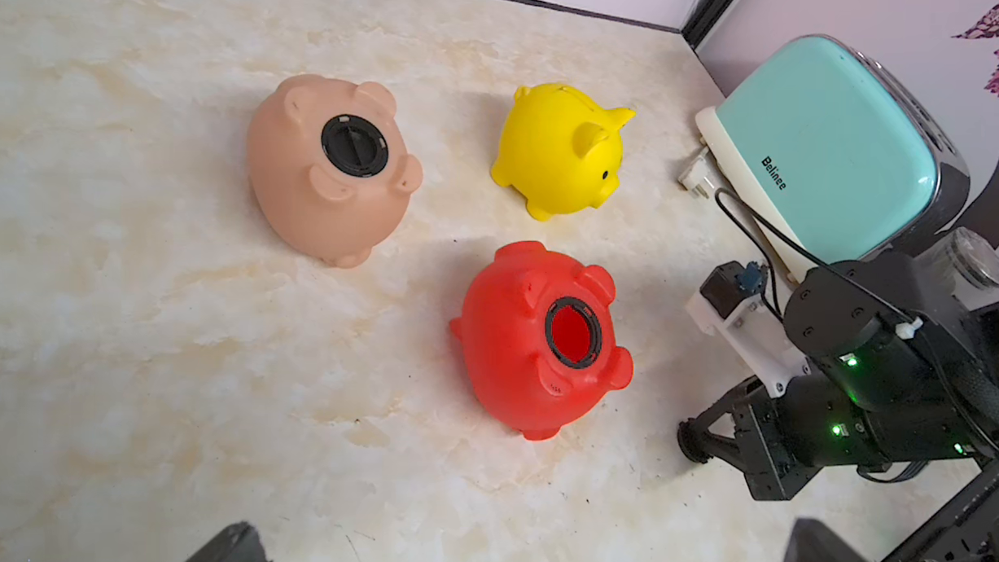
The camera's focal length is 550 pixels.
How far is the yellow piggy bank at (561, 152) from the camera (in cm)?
46.9
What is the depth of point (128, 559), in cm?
27.1
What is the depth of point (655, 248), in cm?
57.4
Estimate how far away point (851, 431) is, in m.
0.334
